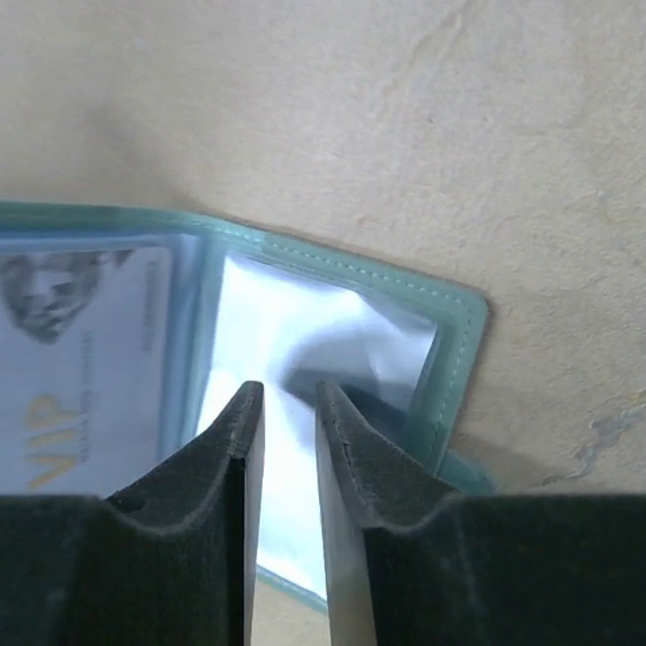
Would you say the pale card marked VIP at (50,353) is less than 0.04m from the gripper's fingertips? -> nope
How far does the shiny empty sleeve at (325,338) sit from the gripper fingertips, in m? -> The fingertips are 0.017m from the shiny empty sleeve at (325,338).
